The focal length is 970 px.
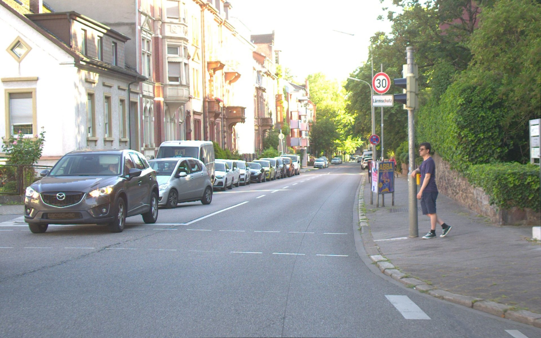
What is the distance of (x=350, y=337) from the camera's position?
8.38 metres

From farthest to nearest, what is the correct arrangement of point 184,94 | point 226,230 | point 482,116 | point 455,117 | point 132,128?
point 184,94 → point 132,128 → point 455,117 → point 482,116 → point 226,230

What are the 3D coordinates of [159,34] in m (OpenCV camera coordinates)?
(-6.35, -7.62, 56.42)

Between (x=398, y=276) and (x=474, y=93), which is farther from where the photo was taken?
(x=474, y=93)

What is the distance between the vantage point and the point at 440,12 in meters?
34.1

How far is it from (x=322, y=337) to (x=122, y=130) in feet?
132

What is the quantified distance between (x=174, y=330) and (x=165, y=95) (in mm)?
49682

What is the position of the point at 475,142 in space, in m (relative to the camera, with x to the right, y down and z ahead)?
(4.79, -0.54, 22.38)

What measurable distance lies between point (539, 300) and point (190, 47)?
50746mm

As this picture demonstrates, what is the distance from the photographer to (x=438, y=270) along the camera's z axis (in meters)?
12.5

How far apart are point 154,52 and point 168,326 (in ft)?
156

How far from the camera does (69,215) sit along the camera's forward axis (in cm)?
1811

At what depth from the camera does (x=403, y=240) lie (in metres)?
17.1

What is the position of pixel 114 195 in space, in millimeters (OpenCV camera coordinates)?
(-2940, 575, 18397)

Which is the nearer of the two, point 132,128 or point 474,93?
point 474,93

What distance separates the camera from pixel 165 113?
188 feet

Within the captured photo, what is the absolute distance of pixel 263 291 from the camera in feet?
36.1

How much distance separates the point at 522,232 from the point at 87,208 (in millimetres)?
7994

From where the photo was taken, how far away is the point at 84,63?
41.5 metres

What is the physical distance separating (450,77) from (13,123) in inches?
822

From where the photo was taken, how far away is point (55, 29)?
42099 mm

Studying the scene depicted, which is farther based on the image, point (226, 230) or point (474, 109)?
point (474, 109)

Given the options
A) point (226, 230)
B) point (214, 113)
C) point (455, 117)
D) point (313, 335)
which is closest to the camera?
point (313, 335)
